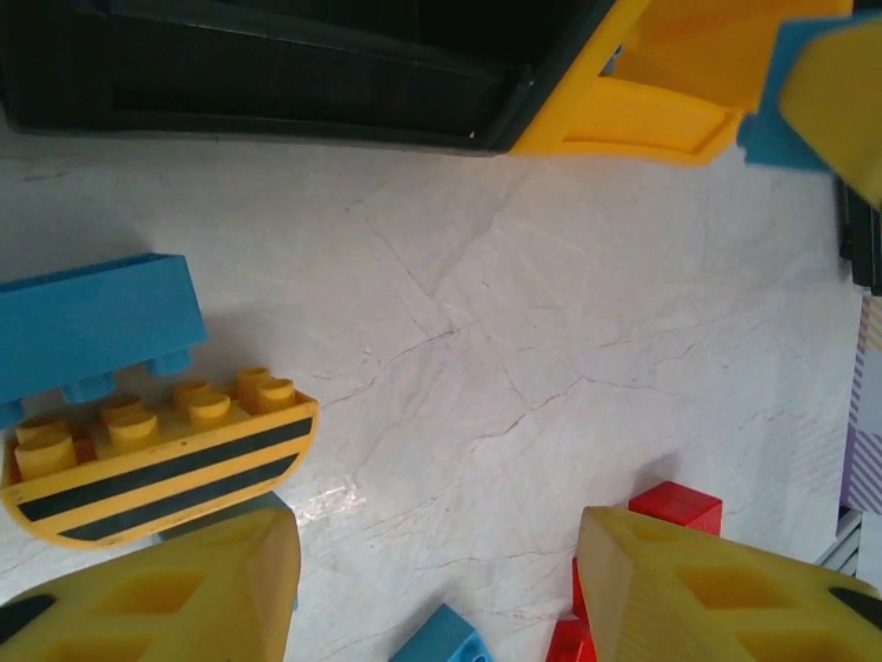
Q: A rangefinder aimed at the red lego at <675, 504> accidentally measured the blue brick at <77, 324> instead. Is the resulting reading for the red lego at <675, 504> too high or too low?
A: too low
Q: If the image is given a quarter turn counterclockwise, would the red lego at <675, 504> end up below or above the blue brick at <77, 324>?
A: above
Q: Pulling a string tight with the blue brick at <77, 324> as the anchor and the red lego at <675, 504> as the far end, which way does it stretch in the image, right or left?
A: right
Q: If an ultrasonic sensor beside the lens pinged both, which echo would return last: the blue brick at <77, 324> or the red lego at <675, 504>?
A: the red lego
